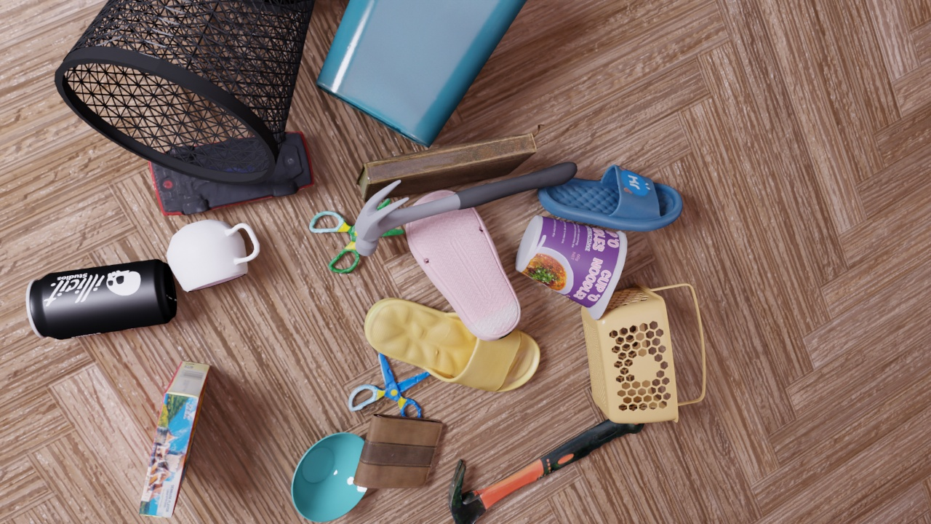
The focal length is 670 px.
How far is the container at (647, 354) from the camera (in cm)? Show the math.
Edges: (641, 286), (641, 423)
Physical span across the line of sight ≈ 19.9 cm
Span in the image = 423 - 286 = 137 px
Distance from the camera = focal length × physical span / span in the image = 670 × 19.9 / 137 = 97.3 cm
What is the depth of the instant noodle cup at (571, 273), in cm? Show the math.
Edges: (522, 236), (619, 280)
Physical span across the line of sight ≈ 14.8 cm
Span in the image = √((619 - 522)² + (280 - 236)²) = 107 px
Distance from the camera = focal length × physical span / span in the image = 670 × 14.8 / 107 = 92.7 cm
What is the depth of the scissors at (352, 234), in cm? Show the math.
Edges: (327, 268), (404, 229)
Physical span across the line of sight ≈ 11.3 cm
Span in the image = √((404 - 327)² + (268 - 229)²) = 86 px
Distance from the camera = focal length × physical span / span in the image = 670 × 11.3 / 86 = 88.0 cm
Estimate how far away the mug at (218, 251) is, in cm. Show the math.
Edges: (165, 253), (259, 252)
Physical span across the line of sight ≈ 11.4 cm
Span in the image = √((259 - 165)² + (253 - 252)²) = 94 px
Distance from the camera = focal length × physical span / span in the image = 670 × 11.4 / 94 = 81.3 cm
